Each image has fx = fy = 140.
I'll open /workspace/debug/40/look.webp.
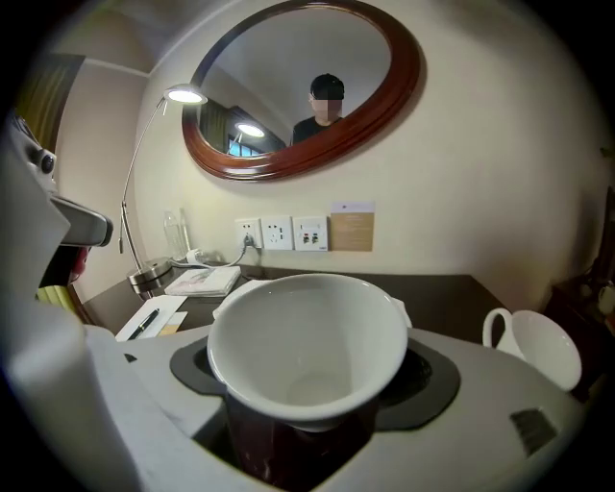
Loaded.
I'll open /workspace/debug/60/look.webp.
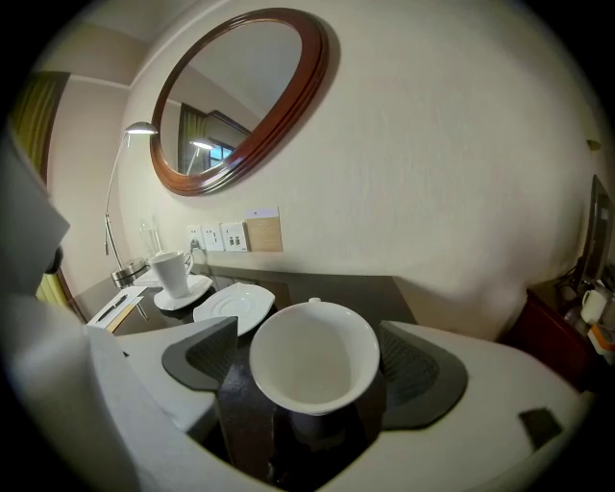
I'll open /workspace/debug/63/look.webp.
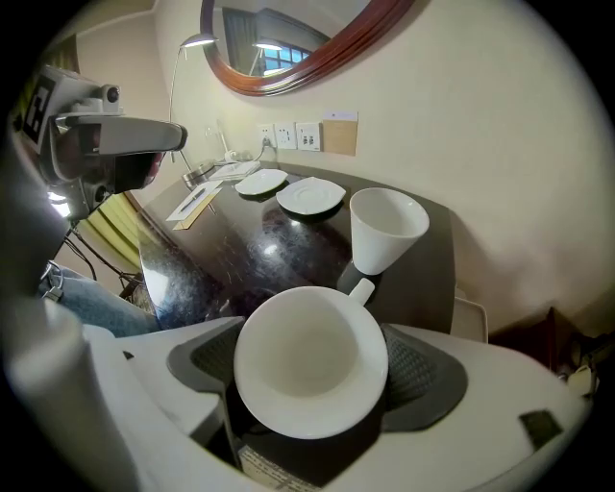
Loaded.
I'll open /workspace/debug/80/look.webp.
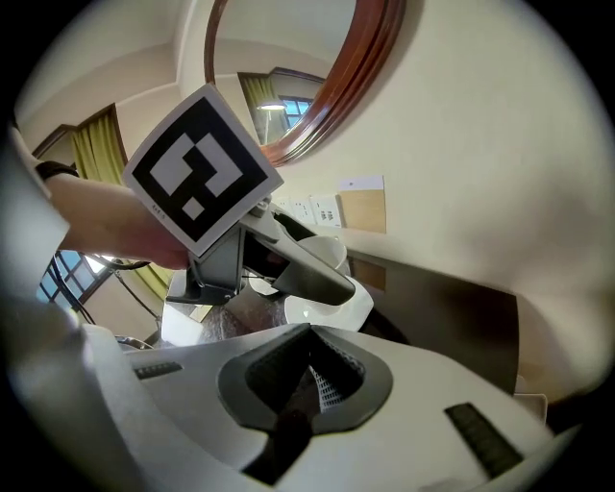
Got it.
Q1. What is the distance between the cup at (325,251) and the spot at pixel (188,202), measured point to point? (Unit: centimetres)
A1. 14.9 cm

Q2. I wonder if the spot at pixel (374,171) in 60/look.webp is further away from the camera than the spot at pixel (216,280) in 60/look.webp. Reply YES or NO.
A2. NO

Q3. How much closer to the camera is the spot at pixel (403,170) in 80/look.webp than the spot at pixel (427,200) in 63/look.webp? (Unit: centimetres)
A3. 10.9 cm

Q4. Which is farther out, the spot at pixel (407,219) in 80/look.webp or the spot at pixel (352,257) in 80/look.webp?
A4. The spot at pixel (352,257) in 80/look.webp

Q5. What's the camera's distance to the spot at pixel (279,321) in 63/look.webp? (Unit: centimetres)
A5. 8.2 cm

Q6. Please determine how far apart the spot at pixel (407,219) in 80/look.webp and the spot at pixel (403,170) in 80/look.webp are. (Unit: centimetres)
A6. 8.9 cm

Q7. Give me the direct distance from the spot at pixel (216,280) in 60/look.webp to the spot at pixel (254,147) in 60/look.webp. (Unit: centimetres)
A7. 36.3 cm

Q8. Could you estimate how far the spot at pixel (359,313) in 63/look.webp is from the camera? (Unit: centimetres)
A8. 7.8 cm

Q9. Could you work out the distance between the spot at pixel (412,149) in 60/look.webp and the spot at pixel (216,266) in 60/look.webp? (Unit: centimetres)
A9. 65.7 cm

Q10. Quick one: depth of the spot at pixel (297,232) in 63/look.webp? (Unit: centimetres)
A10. 25.8 cm

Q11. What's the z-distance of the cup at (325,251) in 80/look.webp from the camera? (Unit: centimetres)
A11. 18.2 cm

